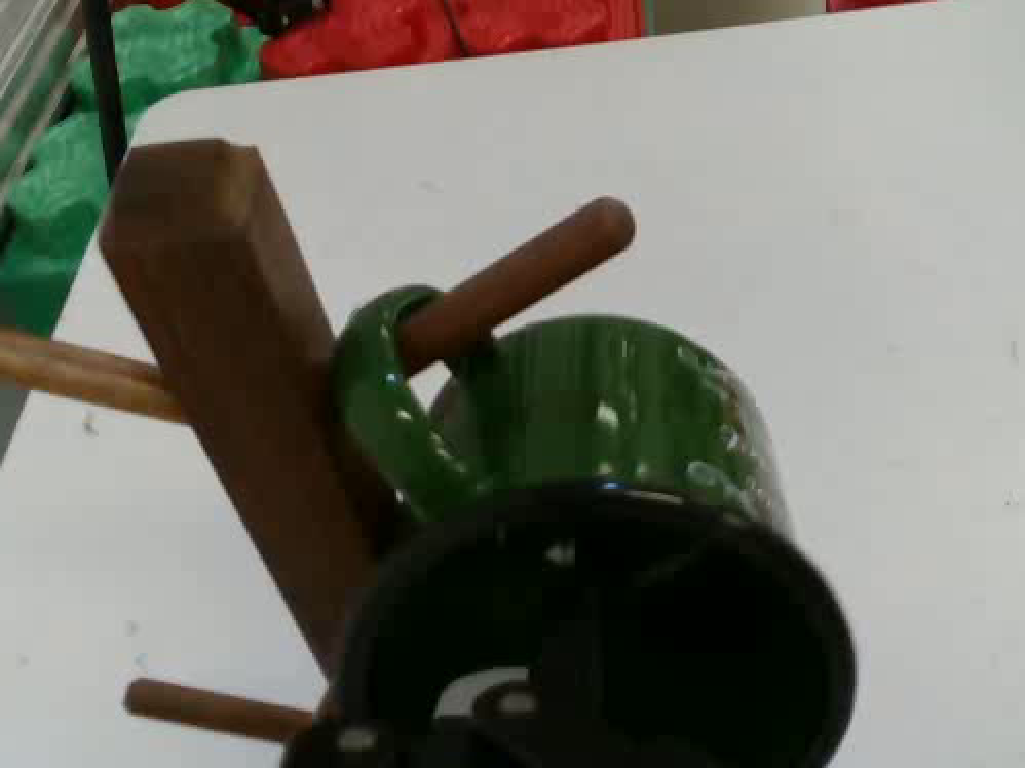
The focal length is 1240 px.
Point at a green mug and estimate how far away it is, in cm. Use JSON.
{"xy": [588, 463], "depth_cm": 20.4}
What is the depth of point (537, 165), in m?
0.720
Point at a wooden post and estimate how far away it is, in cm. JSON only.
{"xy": [200, 251], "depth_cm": 18.4}
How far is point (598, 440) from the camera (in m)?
0.208
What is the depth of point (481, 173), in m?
0.719
